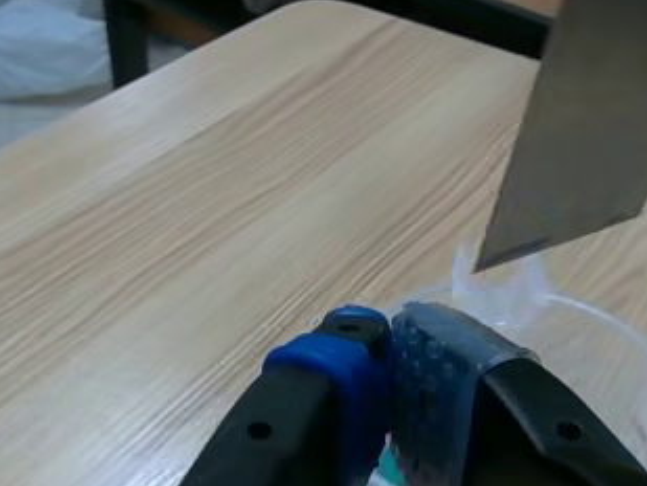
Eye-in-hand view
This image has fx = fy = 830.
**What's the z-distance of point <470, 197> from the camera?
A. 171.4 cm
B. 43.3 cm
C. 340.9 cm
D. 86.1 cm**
B. 43.3 cm

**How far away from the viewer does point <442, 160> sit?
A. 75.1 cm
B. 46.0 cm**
B. 46.0 cm

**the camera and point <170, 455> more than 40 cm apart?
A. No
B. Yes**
A. No

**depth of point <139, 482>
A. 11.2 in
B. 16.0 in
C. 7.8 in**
A. 11.2 in

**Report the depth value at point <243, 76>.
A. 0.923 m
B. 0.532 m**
B. 0.532 m

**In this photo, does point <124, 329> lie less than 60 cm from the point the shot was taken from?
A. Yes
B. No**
A. Yes

